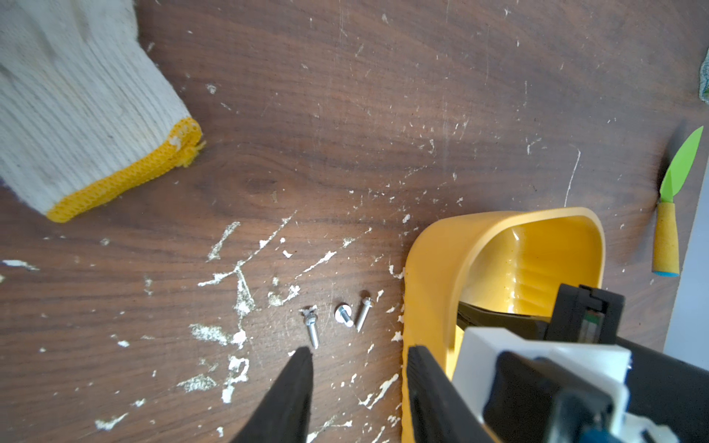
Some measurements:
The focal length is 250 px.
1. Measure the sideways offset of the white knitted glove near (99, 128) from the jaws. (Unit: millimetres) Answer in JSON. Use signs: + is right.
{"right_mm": -114}
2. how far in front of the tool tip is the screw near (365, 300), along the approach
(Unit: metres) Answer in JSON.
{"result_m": 0.077}
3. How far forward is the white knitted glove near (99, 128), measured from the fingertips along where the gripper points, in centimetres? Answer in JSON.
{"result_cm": 5.3}
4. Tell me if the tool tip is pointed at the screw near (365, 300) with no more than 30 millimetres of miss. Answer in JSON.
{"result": false}
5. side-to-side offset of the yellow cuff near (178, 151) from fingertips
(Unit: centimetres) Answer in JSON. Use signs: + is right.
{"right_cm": -8.7}
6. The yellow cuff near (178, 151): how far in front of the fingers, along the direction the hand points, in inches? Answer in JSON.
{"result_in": 2.4}
